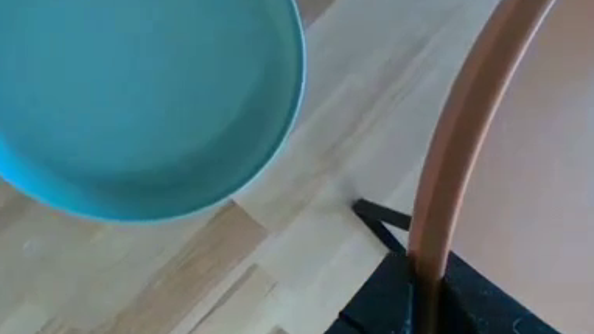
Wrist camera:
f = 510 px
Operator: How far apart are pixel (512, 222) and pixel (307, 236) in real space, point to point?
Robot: Around 10 in.
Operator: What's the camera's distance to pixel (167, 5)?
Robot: Approximately 12 in.
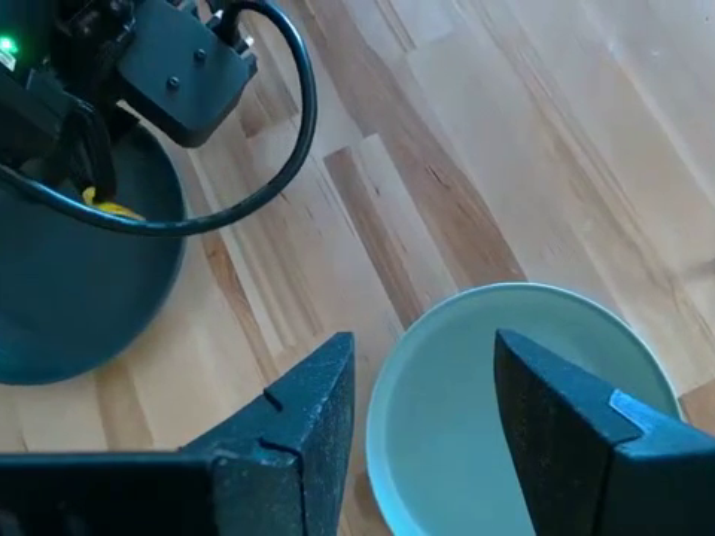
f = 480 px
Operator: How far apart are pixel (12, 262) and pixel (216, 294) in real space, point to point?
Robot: Around 6 in.
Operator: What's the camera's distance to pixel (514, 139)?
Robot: Approximately 13 in.
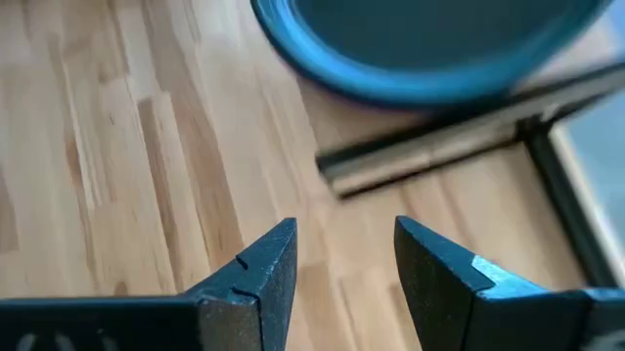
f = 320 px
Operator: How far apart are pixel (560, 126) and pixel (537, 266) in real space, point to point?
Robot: Around 6 in.
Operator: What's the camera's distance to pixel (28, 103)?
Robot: Approximately 16 in.
